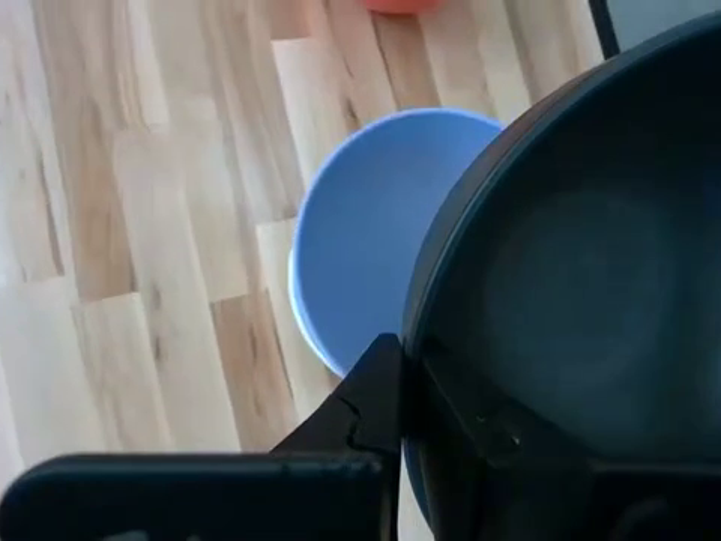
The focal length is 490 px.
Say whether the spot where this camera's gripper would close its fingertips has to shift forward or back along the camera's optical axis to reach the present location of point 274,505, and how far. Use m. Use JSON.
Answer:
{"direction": "back", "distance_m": 0.074}

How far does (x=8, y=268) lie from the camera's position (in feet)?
1.07

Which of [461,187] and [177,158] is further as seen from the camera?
[177,158]

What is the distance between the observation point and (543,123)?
0.09 meters

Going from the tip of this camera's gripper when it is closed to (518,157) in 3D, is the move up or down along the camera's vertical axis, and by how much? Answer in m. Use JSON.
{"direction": "up", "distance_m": 0.041}

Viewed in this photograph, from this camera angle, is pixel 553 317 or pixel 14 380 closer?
pixel 553 317

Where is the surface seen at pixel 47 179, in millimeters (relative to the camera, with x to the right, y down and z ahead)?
(-216, -63, 339)

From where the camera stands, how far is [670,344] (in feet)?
0.48

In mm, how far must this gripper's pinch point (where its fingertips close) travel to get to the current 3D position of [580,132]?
69

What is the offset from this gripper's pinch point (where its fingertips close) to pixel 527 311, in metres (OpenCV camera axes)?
(0.036, -0.008, 0.028)

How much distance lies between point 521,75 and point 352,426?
45.5 centimetres

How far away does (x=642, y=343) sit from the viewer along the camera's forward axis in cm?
14.6

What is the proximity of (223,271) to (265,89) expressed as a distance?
0.483ft

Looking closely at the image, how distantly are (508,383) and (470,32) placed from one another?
0.39 metres

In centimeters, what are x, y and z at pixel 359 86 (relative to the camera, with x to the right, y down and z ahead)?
(0.0, -15.3, 40.4)

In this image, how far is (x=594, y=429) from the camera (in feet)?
0.48

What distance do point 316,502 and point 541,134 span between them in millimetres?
78

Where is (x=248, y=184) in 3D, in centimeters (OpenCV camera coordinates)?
(-8.5, -6.6, 37.2)

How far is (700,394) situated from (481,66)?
364mm

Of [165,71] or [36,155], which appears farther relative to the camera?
[165,71]

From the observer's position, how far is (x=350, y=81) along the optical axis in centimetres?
40.3

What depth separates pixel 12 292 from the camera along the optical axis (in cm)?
32.5

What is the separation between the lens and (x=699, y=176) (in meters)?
0.13

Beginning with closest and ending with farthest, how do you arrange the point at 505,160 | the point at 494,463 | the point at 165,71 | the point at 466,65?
1. the point at 494,463
2. the point at 505,160
3. the point at 165,71
4. the point at 466,65

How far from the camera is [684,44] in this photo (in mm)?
100

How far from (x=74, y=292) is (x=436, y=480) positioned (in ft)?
1.07

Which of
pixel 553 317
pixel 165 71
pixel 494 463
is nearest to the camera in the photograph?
pixel 494 463
